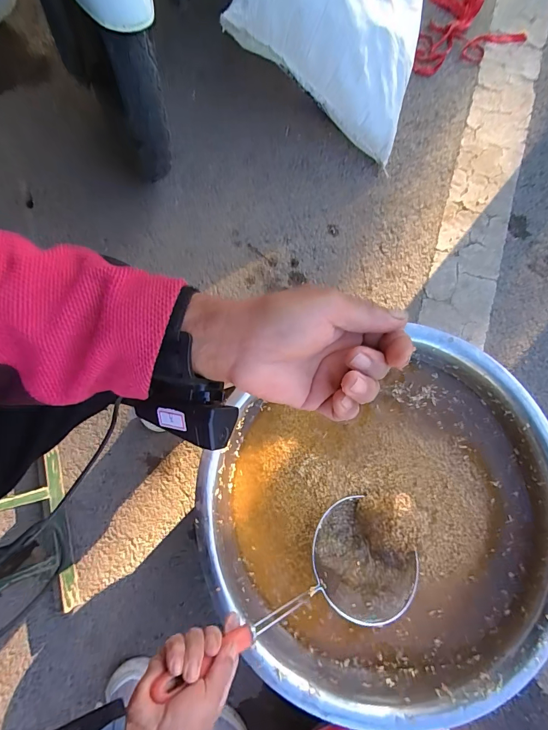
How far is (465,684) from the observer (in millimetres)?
500

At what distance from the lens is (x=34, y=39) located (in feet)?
2.654

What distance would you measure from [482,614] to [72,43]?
128.2 centimetres

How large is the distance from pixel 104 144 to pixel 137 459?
2.266 ft

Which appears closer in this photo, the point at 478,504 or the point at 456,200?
the point at 478,504

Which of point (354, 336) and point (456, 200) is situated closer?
point (354, 336)

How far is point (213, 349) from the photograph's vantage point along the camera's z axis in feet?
0.739

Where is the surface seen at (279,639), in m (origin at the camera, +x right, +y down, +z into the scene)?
(0.010, 0.400, 0.535)

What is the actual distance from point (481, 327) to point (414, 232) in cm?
25.0

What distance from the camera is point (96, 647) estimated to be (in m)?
0.657

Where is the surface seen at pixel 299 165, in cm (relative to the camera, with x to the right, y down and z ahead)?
(6.1, -45.2, 80.7)

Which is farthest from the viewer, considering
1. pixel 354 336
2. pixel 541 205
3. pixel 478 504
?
pixel 541 205

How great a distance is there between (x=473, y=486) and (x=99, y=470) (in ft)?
2.226

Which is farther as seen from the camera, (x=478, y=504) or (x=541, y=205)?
(x=541, y=205)

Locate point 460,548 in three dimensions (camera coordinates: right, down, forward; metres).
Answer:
(0.302, 0.294, 0.574)

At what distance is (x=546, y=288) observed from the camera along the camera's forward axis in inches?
29.03

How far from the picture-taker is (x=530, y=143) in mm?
788

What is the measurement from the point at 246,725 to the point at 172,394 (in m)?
0.685

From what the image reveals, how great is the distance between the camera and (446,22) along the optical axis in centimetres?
83.4

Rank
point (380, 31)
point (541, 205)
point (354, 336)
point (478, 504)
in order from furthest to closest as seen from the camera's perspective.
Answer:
point (541, 205) > point (380, 31) > point (478, 504) > point (354, 336)

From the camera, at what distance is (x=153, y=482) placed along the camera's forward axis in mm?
711

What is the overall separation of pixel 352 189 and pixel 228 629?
2.736 ft

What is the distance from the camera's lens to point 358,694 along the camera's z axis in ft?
1.680
